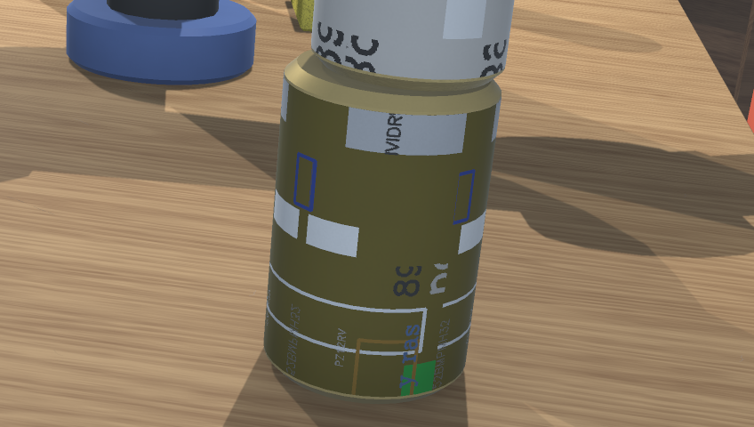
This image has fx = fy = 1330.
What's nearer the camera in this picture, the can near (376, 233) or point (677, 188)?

The can near (376, 233).

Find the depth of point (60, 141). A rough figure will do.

683 mm.

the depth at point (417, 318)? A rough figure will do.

443 mm.

